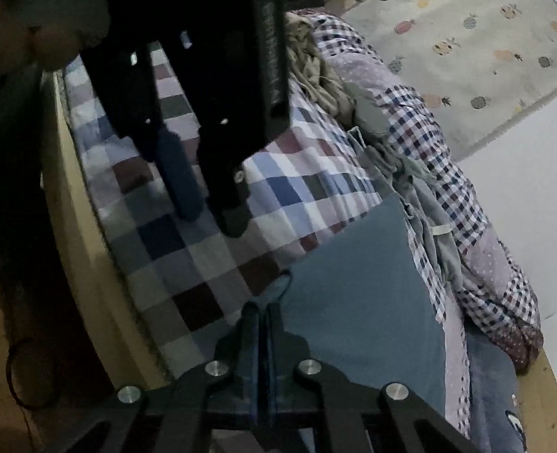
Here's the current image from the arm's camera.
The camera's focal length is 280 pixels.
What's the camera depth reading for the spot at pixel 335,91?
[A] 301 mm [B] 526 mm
[B] 526 mm
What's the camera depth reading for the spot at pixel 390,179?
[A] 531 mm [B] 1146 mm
[A] 531 mm
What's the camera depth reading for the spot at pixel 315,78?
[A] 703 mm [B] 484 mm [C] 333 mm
[B] 484 mm
